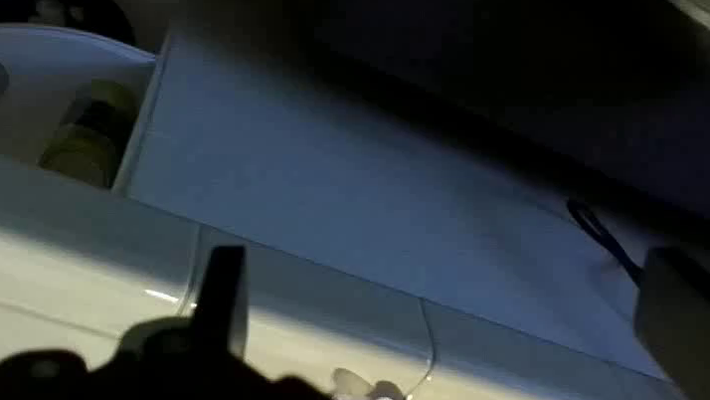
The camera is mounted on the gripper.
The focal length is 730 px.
What's the z-distance of the spot at pixel 170,291 from the camera?
(A) 161.9 cm
(B) 19.5 cm
(C) 79.9 cm
(D) 39.4 cm
D
Of the two, the spot at pixel 54,179 and the spot at pixel 248,188, which is closest to the camera?
(A) the spot at pixel 54,179
(B) the spot at pixel 248,188
A
Give me the depth of the spot at pixel 660,383.
(A) 111.8 cm
(B) 53.6 cm
B
What distance is the spot at pixel 379,22 from the camera at?
(A) 66.5 cm
(B) 41.7 cm
A
Estimate, in the real 3D scene, the distance from the spot at pixel 263,230 to the spot at pixel 660,383.
(A) 49.2 cm
(B) 30.3 cm
B
What's nearer the camera in this picture, the spot at pixel 263,230 or the spot at pixel 600,167?
(A) the spot at pixel 263,230
(B) the spot at pixel 600,167
A
how far is it the spot at pixel 379,22 to the spot at pixel 170,291
(A) 75.1 cm
(B) 36.5 cm
B
